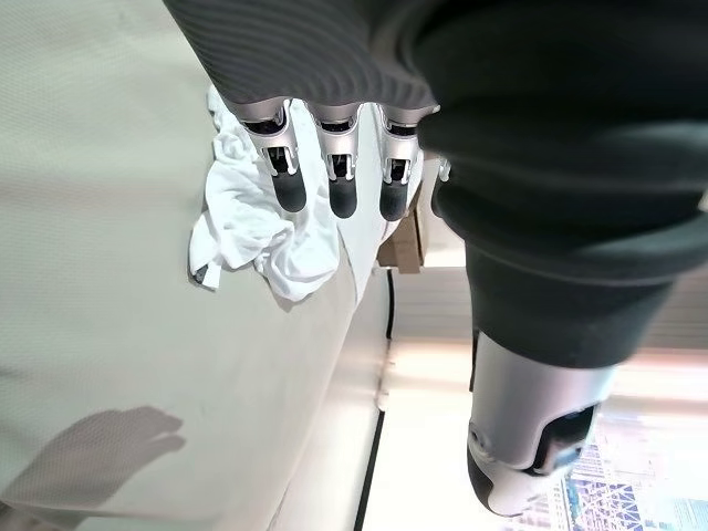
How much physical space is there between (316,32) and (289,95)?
0.028 m

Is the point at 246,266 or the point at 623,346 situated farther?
the point at 246,266

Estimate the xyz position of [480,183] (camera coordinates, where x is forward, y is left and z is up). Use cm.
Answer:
(6.1, -2.0, 1.8)

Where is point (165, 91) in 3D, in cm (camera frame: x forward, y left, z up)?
(30.1, 17.4, 17.1)

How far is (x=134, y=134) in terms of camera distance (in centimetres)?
27.8

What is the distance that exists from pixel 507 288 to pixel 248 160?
1.214 ft

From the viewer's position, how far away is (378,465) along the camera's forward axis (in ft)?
7.581

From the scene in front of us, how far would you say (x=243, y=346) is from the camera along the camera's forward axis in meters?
0.418

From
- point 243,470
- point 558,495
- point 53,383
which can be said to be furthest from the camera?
point 558,495

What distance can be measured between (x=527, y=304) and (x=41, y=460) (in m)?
0.397

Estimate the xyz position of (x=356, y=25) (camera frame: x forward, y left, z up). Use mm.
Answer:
(60, 2, 45)

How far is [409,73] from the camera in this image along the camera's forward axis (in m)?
0.063

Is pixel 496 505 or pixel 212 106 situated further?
pixel 212 106

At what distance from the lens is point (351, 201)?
0.560ft

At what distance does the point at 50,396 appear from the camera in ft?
0.866

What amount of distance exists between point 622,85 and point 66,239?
0.316 metres

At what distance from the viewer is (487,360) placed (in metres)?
0.073

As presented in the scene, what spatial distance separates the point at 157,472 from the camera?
35.8 cm

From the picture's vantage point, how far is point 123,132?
0.884ft

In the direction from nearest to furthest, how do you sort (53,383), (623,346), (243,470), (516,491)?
(623,346), (516,491), (53,383), (243,470)

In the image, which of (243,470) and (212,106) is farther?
(243,470)

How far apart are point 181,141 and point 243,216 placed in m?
0.090

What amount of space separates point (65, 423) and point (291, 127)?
31.0 cm
